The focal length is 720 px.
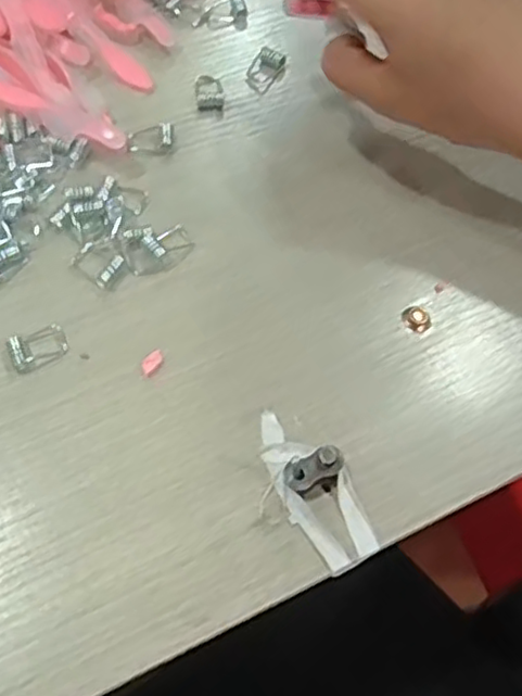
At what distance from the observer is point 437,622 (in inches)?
19.20

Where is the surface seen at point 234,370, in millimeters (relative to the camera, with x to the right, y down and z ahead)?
(-11, 9, 296)

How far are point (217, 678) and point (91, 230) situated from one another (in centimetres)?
32.0

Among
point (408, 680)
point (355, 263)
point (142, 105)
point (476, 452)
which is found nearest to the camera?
point (476, 452)

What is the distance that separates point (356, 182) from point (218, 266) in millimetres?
81

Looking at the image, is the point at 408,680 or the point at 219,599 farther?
the point at 408,680

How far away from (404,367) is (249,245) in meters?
0.088

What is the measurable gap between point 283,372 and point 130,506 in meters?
0.080

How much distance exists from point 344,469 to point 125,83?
8.87 inches

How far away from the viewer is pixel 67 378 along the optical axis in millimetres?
290

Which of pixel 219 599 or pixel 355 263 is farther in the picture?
pixel 355 263

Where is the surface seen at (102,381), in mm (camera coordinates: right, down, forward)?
(-64, 13, 289)

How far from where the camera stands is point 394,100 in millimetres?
295

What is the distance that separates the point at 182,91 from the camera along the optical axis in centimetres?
36.3

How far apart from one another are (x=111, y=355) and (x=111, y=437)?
0.115 ft

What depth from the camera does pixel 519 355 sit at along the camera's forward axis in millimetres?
309

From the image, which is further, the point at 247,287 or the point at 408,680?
the point at 408,680

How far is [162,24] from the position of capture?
377 millimetres

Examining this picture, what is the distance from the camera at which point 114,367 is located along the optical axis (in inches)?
11.50

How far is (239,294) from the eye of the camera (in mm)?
314

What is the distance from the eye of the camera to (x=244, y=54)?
14.88 inches

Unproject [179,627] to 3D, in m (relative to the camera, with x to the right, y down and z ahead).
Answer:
(-0.028, 0.096, 0.255)

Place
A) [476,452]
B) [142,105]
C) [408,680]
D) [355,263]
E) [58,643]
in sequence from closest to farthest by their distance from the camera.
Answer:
[58,643]
[476,452]
[355,263]
[142,105]
[408,680]
